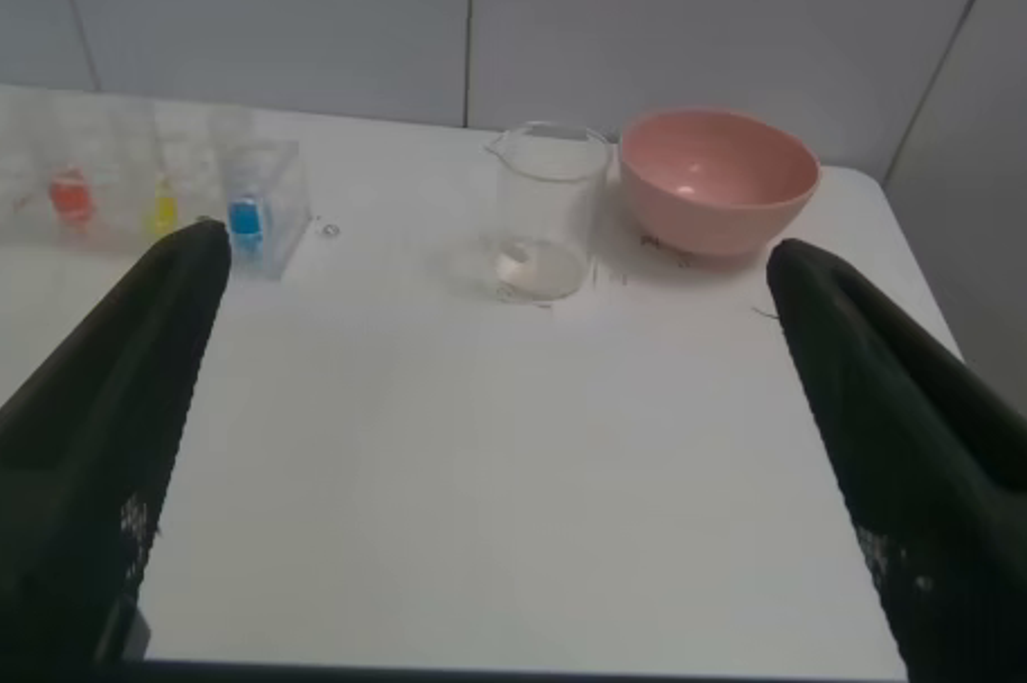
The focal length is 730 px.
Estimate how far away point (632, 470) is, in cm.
42.3
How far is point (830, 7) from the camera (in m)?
0.595
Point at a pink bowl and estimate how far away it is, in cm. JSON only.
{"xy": [720, 174], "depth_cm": 61.6}
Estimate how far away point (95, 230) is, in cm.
58.6
